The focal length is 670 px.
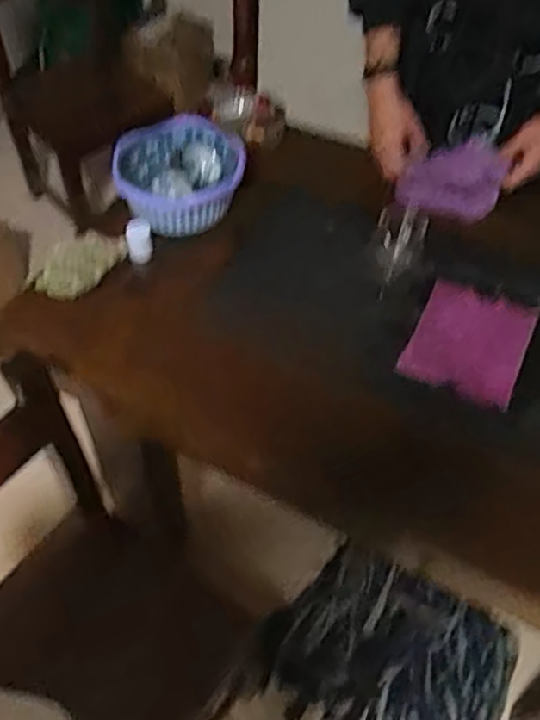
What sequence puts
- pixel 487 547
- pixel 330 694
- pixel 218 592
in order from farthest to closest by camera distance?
pixel 330 694 > pixel 218 592 > pixel 487 547

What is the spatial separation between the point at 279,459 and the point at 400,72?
67.5 cm

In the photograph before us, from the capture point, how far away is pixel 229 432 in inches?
39.89

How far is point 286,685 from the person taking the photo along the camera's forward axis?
1316 mm

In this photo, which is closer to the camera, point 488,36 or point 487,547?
point 487,547

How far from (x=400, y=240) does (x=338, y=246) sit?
97mm

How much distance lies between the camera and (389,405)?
98.7 cm

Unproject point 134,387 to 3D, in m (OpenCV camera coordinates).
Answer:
(-0.209, 0.045, 0.999)

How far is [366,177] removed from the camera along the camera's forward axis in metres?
1.206

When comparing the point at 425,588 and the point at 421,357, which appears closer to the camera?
the point at 421,357

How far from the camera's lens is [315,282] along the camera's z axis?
41.59 inches

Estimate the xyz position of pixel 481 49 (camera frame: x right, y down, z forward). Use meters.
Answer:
(0.333, -0.495, 1.129)

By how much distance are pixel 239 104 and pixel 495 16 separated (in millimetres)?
478

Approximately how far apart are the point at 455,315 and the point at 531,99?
379 mm

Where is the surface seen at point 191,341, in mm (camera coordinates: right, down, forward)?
(-122, -25, 999)

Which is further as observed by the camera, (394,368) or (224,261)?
(224,261)

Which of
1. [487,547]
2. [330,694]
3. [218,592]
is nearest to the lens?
[487,547]

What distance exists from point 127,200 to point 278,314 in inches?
12.34

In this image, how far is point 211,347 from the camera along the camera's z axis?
998 millimetres

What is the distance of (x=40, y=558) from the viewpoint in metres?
1.044

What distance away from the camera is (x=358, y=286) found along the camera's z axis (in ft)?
3.428

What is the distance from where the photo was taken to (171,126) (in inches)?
46.56

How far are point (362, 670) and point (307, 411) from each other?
62.4 centimetres
